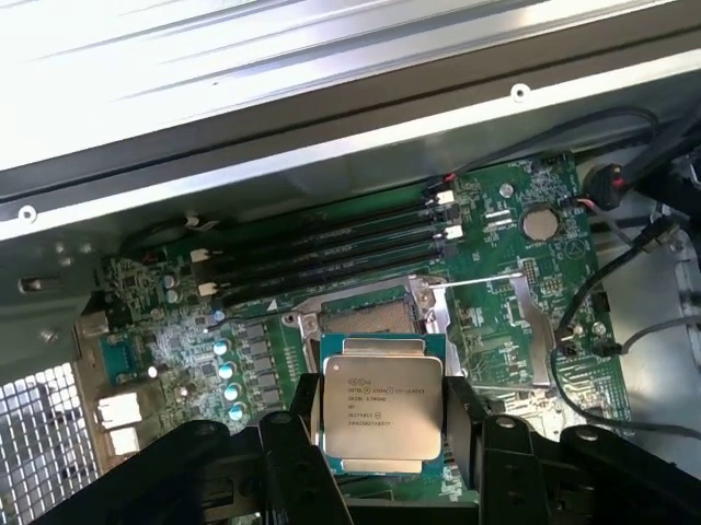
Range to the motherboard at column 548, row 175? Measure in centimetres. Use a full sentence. The motherboard at column 548, row 175 appears at a camera distance of 26.0 cm.
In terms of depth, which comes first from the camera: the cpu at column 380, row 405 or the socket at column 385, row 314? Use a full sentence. In this photo, of the cpu at column 380, row 405 and the socket at column 385, row 314, the one closer to the camera is the cpu.
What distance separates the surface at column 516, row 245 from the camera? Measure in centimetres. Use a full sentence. The surface at column 516, row 245 is at a depth of 26.2 cm.
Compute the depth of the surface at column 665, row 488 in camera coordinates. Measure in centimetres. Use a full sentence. The distance from the camera to the surface at column 665, row 488 is 8.0 cm.
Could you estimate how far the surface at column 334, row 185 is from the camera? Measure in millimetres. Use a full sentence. From the lens, the surface at column 334, row 185 is about 220 mm away.
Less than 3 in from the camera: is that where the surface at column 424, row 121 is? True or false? false
